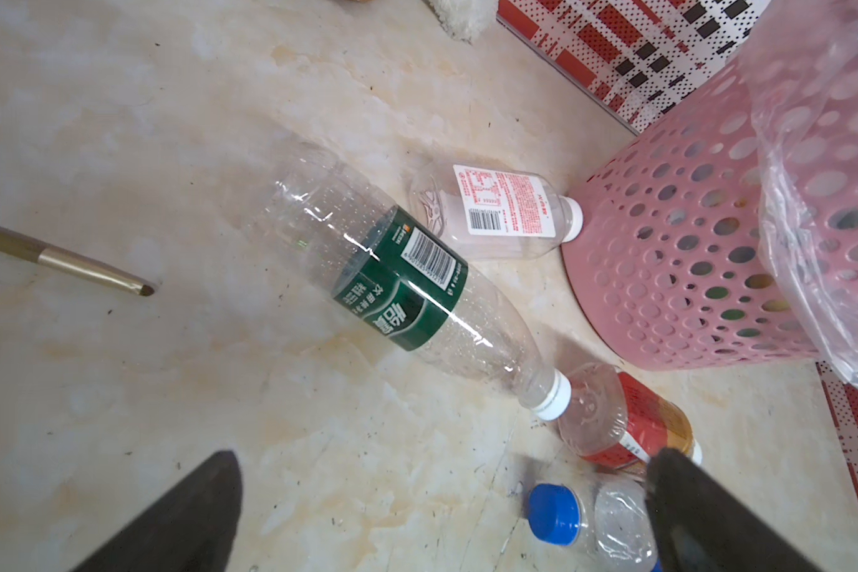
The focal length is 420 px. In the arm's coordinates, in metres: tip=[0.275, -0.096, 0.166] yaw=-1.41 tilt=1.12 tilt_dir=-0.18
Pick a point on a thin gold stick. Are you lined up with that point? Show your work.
Thin gold stick: at (23, 246)
Spot straight below the gripper: (269, 492)
Offset right in the image ≈ -0.124 m
Offset up in the image ≈ 0.087 m
Image right, in the arm's axes = (cos(yaw), sin(yaw)) = (cos(-1.41), sin(-1.41)) = (0.160, -0.987)
Image up, in the arm's axes = (-sin(yaw), cos(yaw)) = (0.987, 0.160)
Move = offset right × image right + offset up × image up = -0.124 × (0.160, -0.987) + 0.087 × (0.987, 0.160) = (0.066, 0.136) m
Target = tip + move = (0.275, -0.096) + (0.066, 0.136) = (0.341, 0.040) m
Length of the move = √(0.066² + 0.136²) = 0.151 m
Lined up (within 0.02 m)? 0.151 ≥ 0.02, so no
